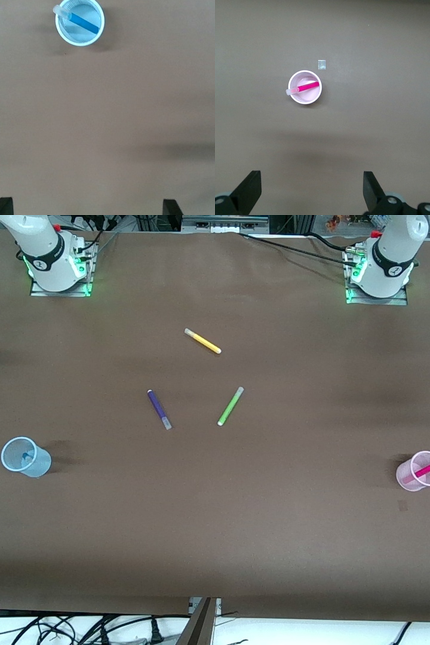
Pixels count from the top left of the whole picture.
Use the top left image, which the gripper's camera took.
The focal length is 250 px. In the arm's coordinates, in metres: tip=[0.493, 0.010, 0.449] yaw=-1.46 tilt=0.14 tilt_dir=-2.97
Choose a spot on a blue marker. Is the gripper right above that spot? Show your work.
Blue marker: at (82, 21)
Going straight down, the gripper lands at: (98, 89)
Gap right in the image ~ -0.030 m
Gap up in the image ~ 0.147 m
Image right, in the arm's axes = (cos(yaw), sin(yaw)) = (cos(-1.46), sin(-1.46)) = (0.111, -0.994)
Image up, in the arm's axes = (-sin(yaw), cos(yaw)) = (0.994, 0.111)
Move = gap right * image right + gap up * image up = -0.030 * (0.111, -0.994) + 0.147 * (0.994, 0.111) = (0.143, 0.046) m
New position = tip + move = (0.493, 0.010) + (0.143, 0.046) = (0.636, 0.056) m
Length of the move = sqrt(0.143**2 + 0.046**2) = 0.150 m
Lined up (within 0.02 m)? 0.150 >= 0.02, so no
